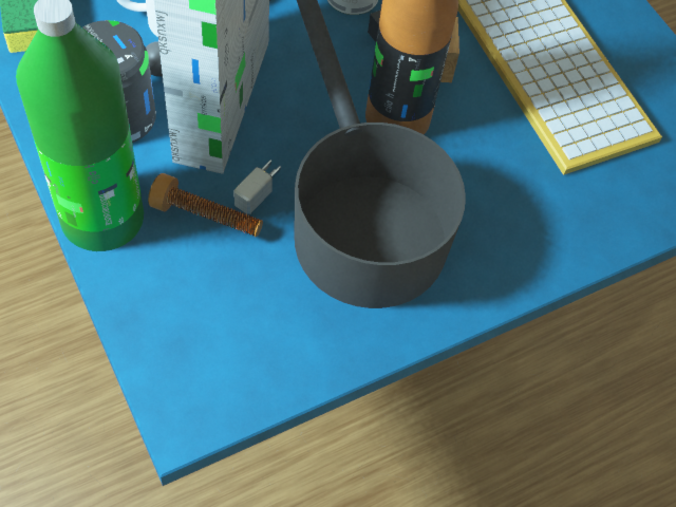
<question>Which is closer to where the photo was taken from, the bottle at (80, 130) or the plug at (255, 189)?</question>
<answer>the bottle</answer>
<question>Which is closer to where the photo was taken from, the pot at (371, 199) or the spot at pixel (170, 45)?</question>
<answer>the spot at pixel (170, 45)</answer>
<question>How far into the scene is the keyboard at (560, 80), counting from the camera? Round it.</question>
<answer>approx. 121 cm</answer>
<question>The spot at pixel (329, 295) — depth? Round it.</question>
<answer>approx. 106 cm</answer>
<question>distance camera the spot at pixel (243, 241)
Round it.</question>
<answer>approx. 108 cm</answer>
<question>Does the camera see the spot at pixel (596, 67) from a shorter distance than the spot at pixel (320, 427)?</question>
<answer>yes</answer>
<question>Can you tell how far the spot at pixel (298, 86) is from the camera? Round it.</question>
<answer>approx. 120 cm</answer>
